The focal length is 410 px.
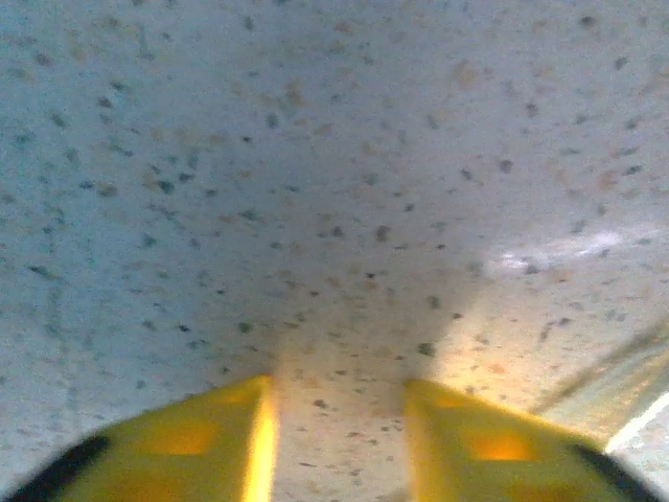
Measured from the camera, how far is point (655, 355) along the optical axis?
0.09 metres

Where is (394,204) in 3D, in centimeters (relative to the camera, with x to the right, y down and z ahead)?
(1.1, -0.8, 7.3)

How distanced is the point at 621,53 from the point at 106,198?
0.09 metres

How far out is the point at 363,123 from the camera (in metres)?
0.07

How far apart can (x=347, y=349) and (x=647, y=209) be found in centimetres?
6.3

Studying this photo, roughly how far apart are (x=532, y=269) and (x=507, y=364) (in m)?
0.02

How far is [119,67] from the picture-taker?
0.06 metres

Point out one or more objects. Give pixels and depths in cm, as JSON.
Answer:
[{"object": "blurred pale strip", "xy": [617, 378], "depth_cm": 8.9}]

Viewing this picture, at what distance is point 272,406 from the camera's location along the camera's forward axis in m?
0.07

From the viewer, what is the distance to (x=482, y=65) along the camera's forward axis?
0.06 metres

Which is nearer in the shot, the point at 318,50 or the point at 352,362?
the point at 318,50

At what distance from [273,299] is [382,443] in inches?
1.87

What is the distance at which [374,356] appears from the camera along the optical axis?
0.09 metres

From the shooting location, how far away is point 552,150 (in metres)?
0.07

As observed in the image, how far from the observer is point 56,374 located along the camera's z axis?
9.2cm

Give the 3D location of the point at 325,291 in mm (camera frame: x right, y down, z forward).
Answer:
(-2, 8, 81)
